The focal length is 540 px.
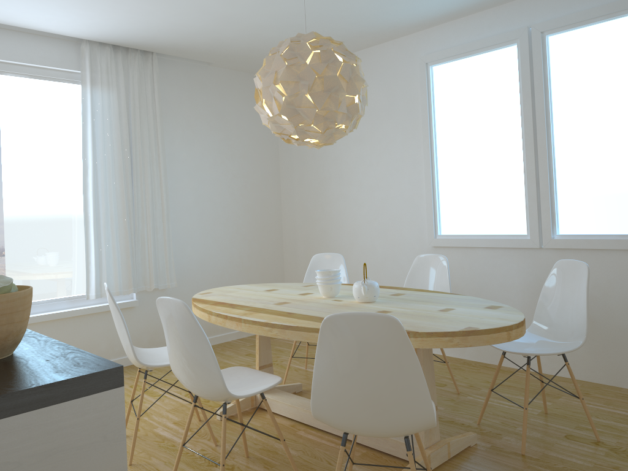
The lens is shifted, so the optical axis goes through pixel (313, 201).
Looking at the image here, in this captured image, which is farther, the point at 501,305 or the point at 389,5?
the point at 389,5

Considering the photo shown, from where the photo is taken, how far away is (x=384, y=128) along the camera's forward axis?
4.85 meters

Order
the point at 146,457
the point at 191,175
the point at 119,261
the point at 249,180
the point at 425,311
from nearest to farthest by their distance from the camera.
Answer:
the point at 425,311, the point at 146,457, the point at 119,261, the point at 191,175, the point at 249,180

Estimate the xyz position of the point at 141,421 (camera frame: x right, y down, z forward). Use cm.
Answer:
(-105, 134, 331)

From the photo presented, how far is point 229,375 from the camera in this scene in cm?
262

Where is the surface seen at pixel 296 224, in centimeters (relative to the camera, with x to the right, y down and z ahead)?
(-18, 24, 571)

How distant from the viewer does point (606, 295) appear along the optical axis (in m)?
3.57

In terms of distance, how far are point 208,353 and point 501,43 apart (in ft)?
10.3

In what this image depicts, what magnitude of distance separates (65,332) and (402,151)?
3116 millimetres

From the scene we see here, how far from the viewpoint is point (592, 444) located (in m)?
2.72

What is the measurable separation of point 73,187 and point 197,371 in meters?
2.77

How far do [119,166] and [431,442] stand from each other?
3.26 meters

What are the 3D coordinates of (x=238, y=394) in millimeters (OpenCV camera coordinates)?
(-322, 830, 2330)

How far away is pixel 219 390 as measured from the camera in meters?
2.22

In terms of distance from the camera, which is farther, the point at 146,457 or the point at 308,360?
the point at 308,360

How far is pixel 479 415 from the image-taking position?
3160 millimetres

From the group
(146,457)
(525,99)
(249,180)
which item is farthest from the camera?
(249,180)

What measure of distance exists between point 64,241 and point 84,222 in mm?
226

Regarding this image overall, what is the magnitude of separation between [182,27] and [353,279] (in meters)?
2.69

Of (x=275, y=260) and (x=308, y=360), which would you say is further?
(x=275, y=260)

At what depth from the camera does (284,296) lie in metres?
3.28

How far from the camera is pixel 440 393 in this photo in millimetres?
3562

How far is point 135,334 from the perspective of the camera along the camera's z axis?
466 cm
